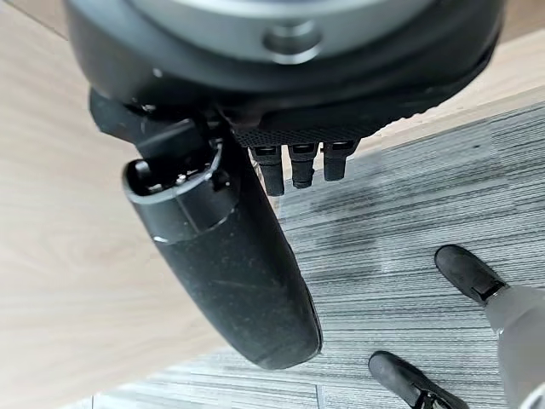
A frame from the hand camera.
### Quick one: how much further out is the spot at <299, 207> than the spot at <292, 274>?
roughly 62.6 cm

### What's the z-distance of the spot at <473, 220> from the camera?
roughly 51.5 cm

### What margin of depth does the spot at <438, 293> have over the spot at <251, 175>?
roughly 45.7 cm

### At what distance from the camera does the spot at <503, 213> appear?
roughly 49.4 cm

